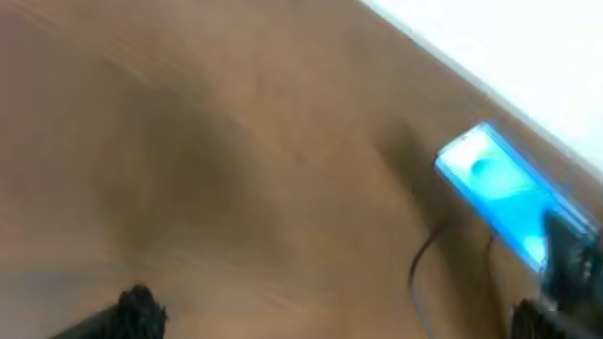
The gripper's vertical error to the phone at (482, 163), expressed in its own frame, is 8.4 cm down.
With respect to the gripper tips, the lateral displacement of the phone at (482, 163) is 14.3 cm to the right.
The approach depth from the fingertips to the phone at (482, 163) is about 28.7 cm.
